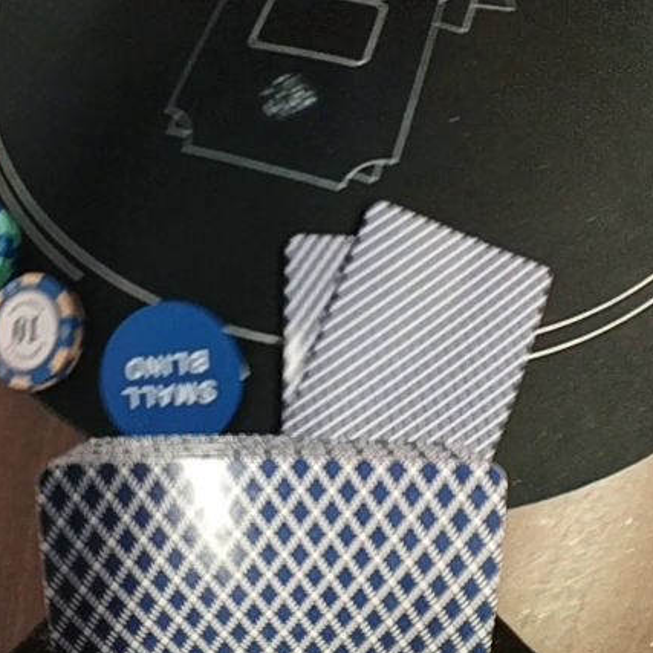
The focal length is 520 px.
The TCP must translate sideways to align with the blue disc at (170, 363), by 3.3 centimeters left.
The camera is separated from the blue disc at (170, 363) by 16.2 centimeters.
